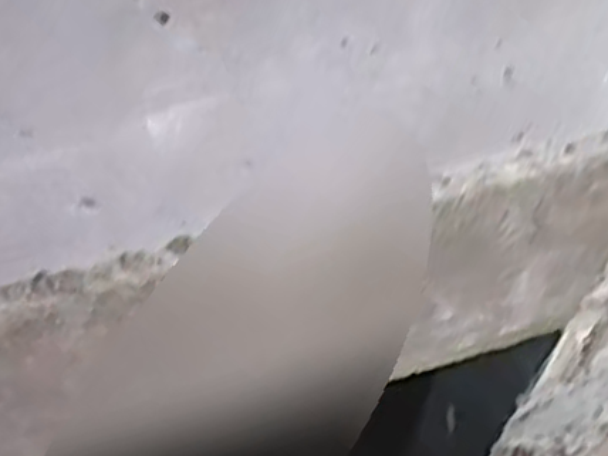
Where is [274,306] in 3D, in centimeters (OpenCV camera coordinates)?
(-1.8, 4.8, 56.7)

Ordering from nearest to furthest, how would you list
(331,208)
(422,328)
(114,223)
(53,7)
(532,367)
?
(53,7)
(114,223)
(331,208)
(422,328)
(532,367)

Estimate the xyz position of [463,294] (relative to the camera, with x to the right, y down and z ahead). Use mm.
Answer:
(107, 46, 640)

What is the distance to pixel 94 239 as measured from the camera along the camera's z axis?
0.483 metres

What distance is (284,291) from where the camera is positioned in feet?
1.856

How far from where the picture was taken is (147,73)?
41.3 cm

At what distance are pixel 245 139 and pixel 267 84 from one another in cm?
3.4

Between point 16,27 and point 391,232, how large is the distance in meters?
0.267

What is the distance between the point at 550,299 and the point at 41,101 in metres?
0.428

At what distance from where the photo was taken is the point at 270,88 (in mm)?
451

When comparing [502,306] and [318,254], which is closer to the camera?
[318,254]

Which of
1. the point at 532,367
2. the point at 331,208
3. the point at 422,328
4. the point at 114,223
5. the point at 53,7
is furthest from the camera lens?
the point at 532,367

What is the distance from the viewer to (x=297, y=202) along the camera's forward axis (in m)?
0.522

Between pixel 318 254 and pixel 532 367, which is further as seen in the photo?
pixel 532 367

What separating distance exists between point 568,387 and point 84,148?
58.3 centimetres

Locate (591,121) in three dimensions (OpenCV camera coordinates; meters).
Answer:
(0.167, -0.061, 0.572)

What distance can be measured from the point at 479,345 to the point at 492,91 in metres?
0.252

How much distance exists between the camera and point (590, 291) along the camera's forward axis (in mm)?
711

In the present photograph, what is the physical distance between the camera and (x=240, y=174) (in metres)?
0.487

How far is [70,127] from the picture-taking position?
1.374 ft

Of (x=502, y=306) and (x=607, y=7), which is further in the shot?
(x=502, y=306)

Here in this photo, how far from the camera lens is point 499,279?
2.111 feet

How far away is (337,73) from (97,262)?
158 millimetres
